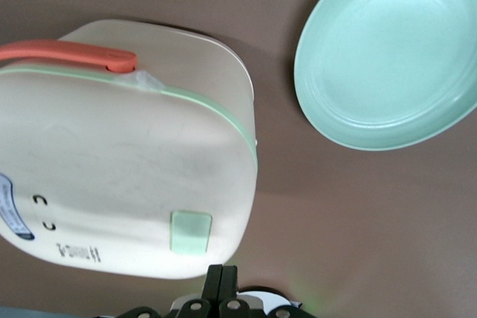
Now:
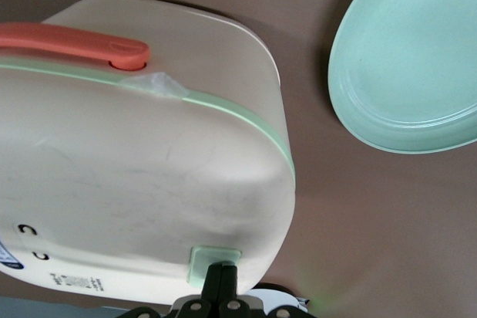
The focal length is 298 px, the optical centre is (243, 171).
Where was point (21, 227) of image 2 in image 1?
[35, 197]
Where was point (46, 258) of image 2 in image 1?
[53, 228]
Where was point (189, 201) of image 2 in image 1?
[166, 169]
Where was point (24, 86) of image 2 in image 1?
[42, 83]
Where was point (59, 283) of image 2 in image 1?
[63, 255]
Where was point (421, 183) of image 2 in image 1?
[392, 180]
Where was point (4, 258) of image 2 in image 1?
[19, 229]
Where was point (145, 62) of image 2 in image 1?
[133, 67]
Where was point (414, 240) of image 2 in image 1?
[395, 237]
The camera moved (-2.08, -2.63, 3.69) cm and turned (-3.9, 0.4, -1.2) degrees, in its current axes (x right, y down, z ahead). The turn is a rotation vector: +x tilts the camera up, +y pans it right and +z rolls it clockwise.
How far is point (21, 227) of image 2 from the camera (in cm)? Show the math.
Match in image 1: (35, 197)
Lens distortion: small
Corrected for the turn = (35, 197) rotated by (3.9, -0.4, 1.2) degrees = (32, 172)
Shift in y = 172 - 227 = -55 px
Pixels from centre = 172 - 171 = 1 px
Depth = (focal length · move down - pixels from centre · move ahead) / shift = (298 · (-2.63) - 1 · 3.69) / (-55) = (-783.74 - 3.69) / (-55) = -787.43 / (-55) = 14.3 cm
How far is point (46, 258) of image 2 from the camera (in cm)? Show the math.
Match in image 1: (53, 228)
Lens distortion: small
Corrected for the turn = (53, 228) rotated by (3.9, -0.4, 1.2) degrees = (51, 203)
Shift in y = 203 - 258 = -55 px
Pixels from centre = 203 - 171 = 32 px
Depth = (focal length · move down - pixels from centre · move ahead) / shift = (298 · (-2.63) - 32 · 3.69) / (-55) = (-783.74 - 118.08) / (-55) = -901.82 / (-55) = 16.4 cm
